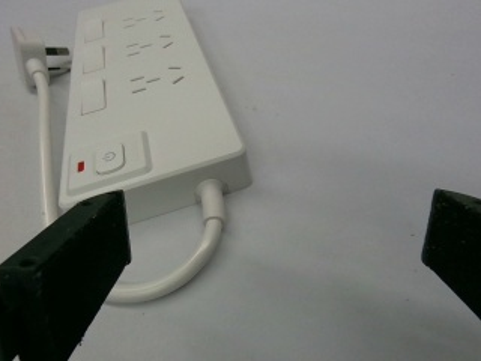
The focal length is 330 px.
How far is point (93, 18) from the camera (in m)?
0.253
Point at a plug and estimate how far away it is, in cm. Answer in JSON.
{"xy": [32, 53], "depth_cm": 22.6}
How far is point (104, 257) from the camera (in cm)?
8.1
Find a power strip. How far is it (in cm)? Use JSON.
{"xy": [154, 140], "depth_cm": 15.6}
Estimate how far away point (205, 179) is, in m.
0.150
